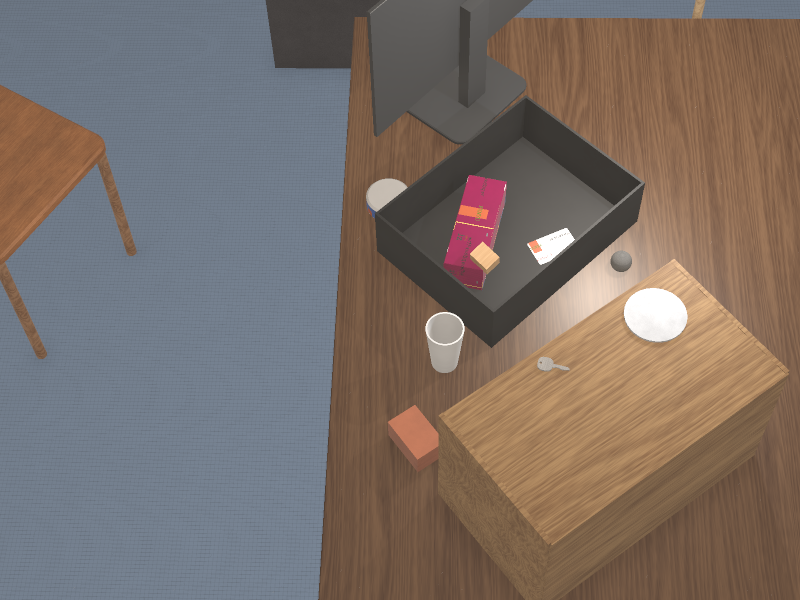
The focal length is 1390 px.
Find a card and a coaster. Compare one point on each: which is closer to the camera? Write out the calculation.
Card: at (550, 245), depth ≈ 261.8 cm
Coaster: at (655, 315), depth ≈ 219.9 cm
Compare the depths: 219.9 < 261.8
Closer: coaster
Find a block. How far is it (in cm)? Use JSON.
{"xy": [484, 258], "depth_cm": 249.1}
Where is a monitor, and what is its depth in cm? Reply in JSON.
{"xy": [430, 54], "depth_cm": 260.1}
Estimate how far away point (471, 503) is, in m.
2.21
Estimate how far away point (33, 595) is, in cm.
325.9
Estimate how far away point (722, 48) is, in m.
2.88
